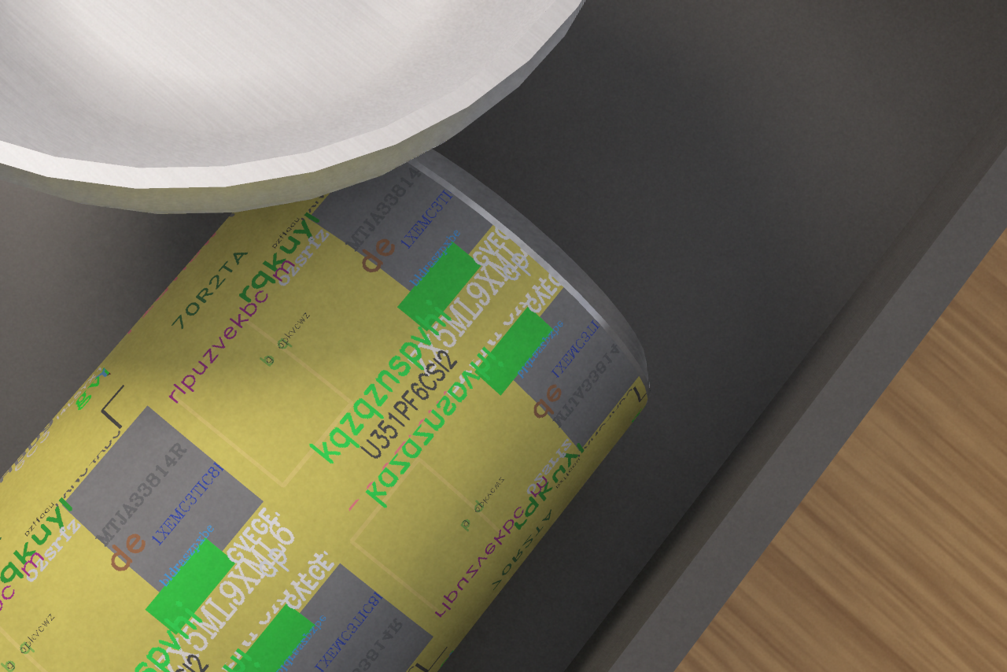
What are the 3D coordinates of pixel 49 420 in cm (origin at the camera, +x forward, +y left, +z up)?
(27.9, 8.7, -1.6)

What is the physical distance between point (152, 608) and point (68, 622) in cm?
1.2

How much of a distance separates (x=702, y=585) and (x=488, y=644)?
0.08 m

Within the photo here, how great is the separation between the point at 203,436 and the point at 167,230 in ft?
0.30

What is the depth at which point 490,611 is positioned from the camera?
0.897ft

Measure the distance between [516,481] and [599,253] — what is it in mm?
81

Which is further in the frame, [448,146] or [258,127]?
[448,146]

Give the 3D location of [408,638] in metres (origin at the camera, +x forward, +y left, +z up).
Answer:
(0.216, 0.014, -0.045)

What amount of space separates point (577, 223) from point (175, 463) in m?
0.11

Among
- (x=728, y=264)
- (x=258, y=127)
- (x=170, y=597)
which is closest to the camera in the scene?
(x=170, y=597)

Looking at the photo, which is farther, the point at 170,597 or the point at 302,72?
the point at 302,72

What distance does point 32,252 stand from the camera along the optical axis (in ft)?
0.94

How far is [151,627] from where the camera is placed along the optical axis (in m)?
0.20

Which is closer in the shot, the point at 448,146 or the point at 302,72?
the point at 302,72

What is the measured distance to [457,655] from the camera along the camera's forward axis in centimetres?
27.2

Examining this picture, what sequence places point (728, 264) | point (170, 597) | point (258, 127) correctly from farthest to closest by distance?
point (728, 264) → point (258, 127) → point (170, 597)

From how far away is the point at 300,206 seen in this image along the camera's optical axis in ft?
0.72

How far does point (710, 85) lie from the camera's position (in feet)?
0.97

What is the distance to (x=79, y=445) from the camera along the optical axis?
21.3 cm

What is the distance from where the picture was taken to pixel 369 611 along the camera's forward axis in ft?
0.69

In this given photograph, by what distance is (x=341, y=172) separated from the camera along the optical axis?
18.9 centimetres

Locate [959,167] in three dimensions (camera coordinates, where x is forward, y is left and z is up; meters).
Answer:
(0.271, -0.085, 0.032)

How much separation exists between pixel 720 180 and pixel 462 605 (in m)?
0.11
